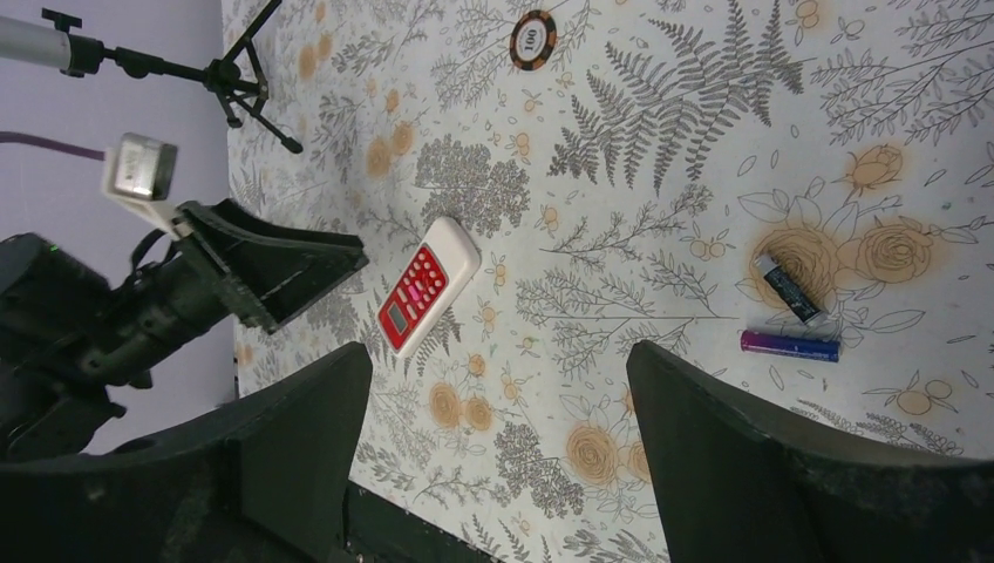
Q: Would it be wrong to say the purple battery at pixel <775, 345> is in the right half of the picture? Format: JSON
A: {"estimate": "no"}
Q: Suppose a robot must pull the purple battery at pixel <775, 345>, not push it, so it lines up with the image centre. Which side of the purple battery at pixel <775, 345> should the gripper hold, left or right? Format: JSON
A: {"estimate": "left"}
